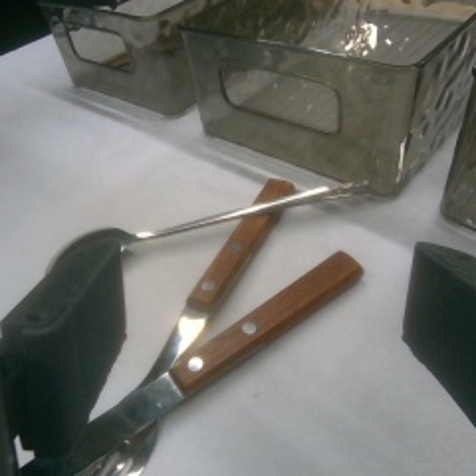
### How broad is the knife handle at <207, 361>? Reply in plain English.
About 0.6 in across.

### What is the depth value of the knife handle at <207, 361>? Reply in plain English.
6.8 in, roughly.

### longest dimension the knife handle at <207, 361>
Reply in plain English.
That's around 3.7 in.

